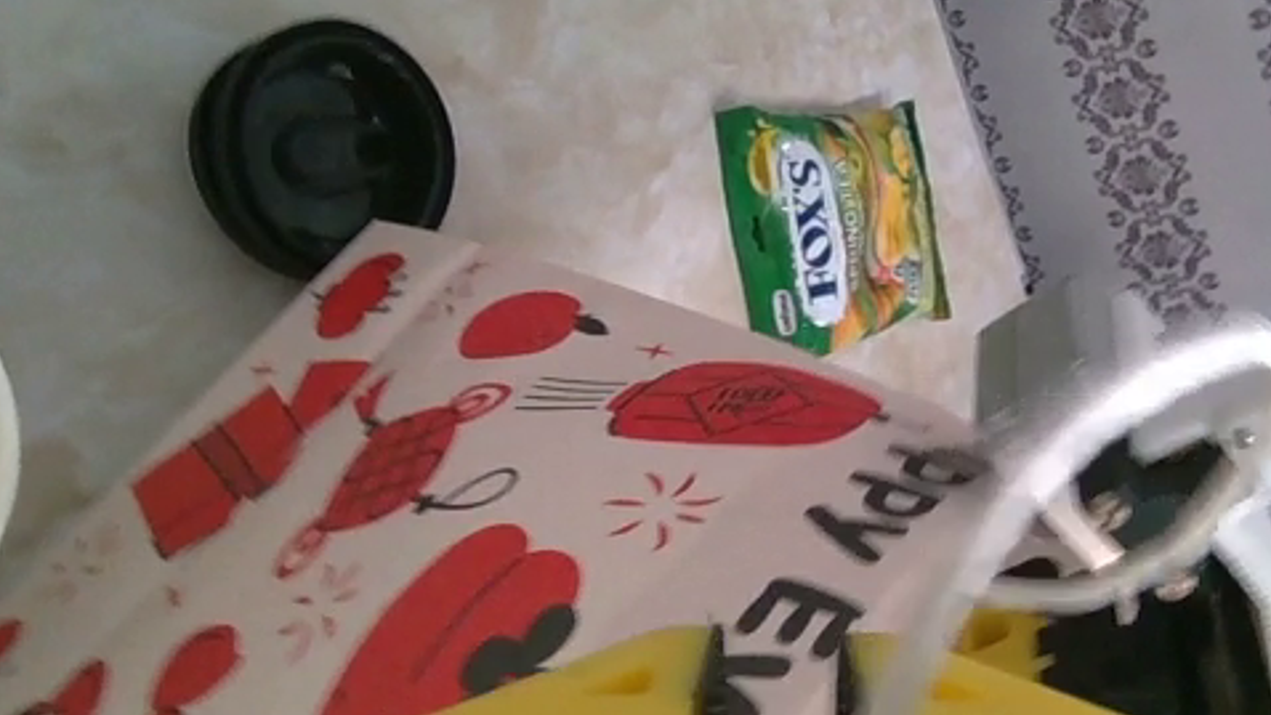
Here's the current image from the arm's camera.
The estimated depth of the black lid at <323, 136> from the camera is 36.9 cm.
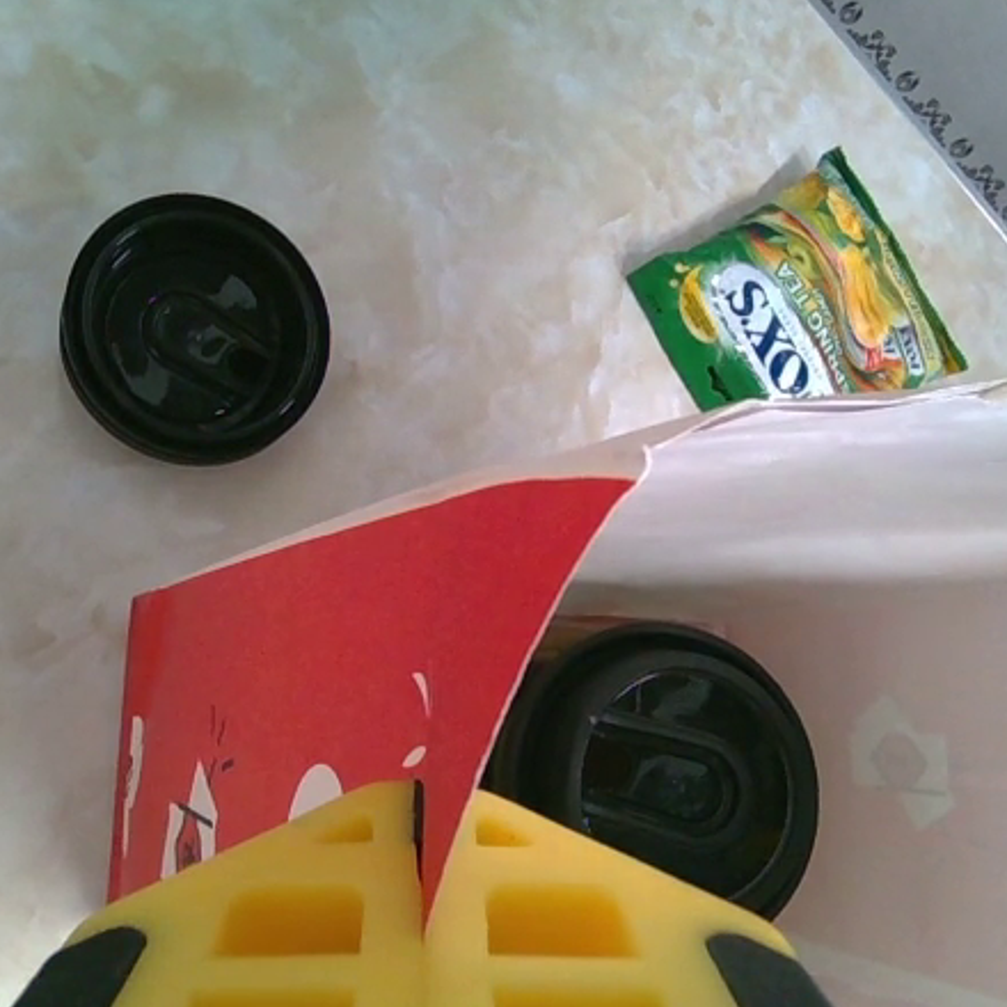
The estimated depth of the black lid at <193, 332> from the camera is 31.7 cm.
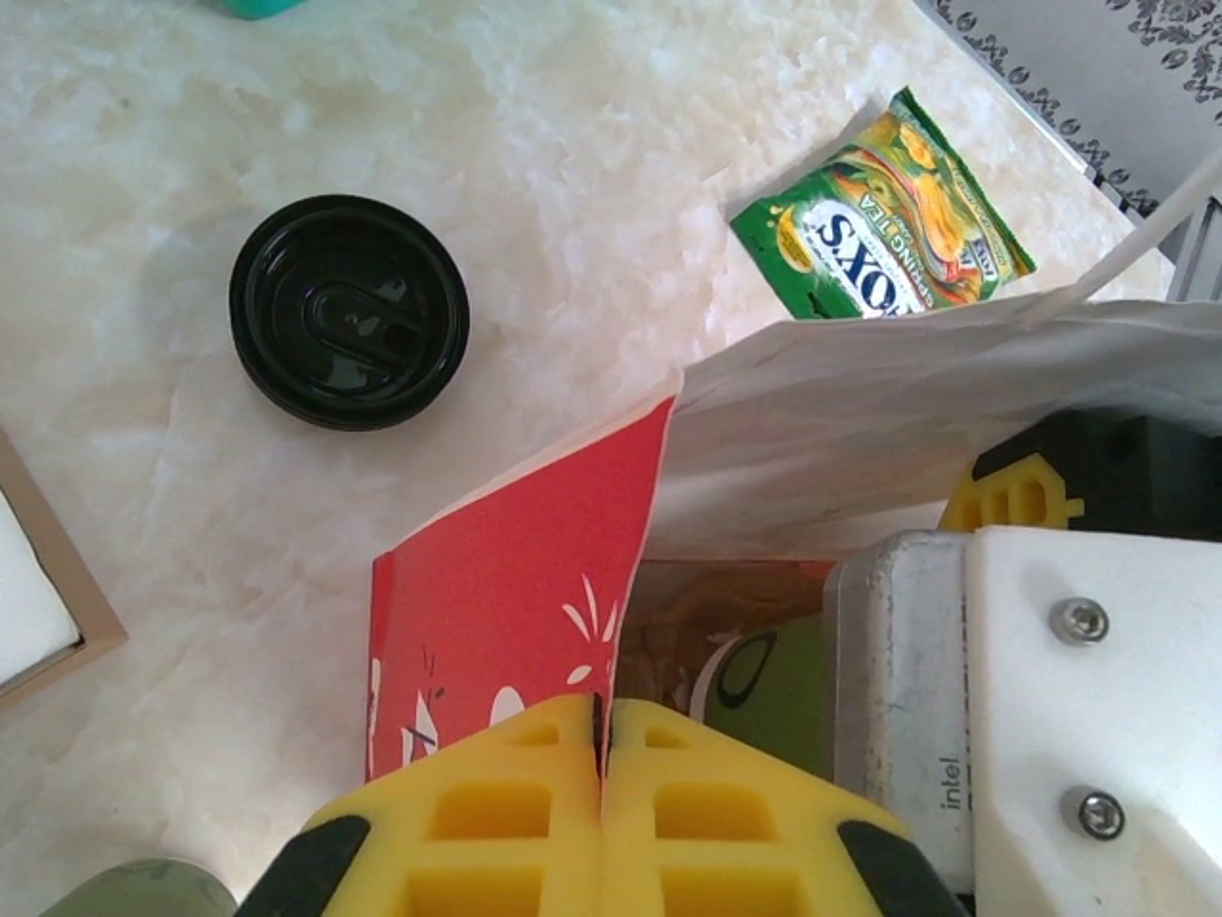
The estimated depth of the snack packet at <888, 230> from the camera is 40.7 cm.
